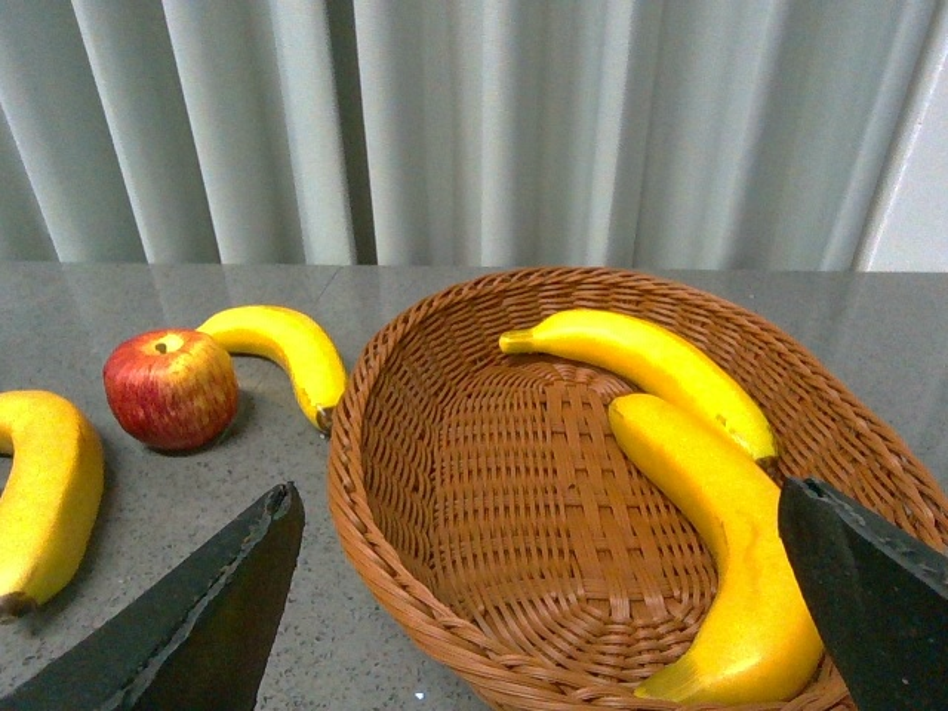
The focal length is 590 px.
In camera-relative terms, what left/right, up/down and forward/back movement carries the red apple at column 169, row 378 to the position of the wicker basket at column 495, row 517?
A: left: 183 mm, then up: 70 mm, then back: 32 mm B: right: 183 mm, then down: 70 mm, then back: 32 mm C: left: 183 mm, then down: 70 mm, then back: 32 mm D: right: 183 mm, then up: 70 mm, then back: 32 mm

B

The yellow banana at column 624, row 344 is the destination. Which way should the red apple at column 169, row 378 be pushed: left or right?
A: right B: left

A

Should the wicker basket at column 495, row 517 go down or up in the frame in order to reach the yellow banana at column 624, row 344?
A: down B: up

B

